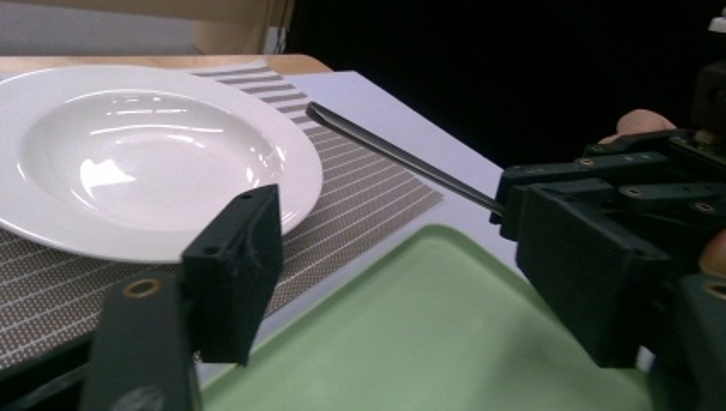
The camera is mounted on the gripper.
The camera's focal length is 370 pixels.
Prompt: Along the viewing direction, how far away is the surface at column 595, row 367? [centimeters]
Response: 26.7 cm

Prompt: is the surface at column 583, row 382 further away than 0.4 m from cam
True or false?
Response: false

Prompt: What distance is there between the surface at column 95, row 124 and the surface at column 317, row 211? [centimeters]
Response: 17.0 cm

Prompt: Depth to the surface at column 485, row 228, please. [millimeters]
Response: 369 mm

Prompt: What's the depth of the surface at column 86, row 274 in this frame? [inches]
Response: 7.6 in

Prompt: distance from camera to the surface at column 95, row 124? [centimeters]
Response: 26.0 cm

